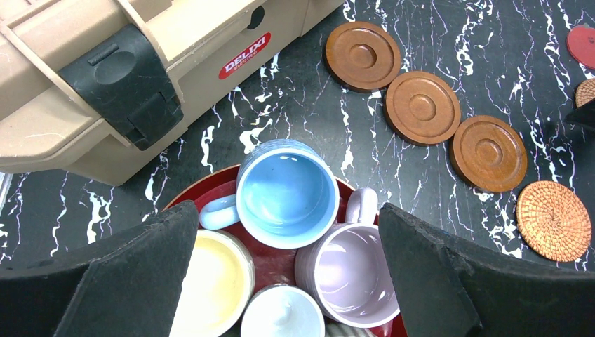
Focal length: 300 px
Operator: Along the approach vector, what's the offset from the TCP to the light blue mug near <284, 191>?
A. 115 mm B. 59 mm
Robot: A.
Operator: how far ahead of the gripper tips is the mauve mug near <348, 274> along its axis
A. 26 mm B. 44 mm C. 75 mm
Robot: B.
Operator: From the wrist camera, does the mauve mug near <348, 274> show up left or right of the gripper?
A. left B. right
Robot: B.
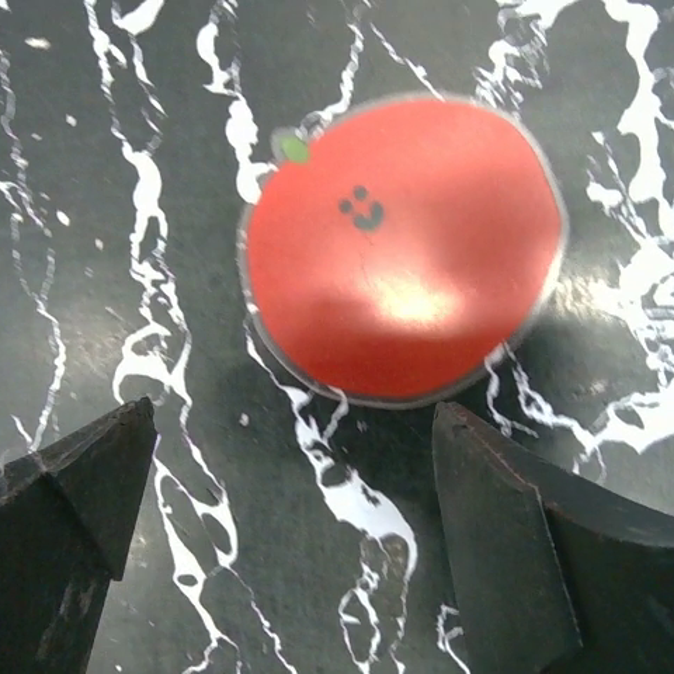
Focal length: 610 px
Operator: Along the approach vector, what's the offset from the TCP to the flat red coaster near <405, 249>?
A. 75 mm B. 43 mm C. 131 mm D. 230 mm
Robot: B.
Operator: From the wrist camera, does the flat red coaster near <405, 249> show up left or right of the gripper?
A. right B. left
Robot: A.
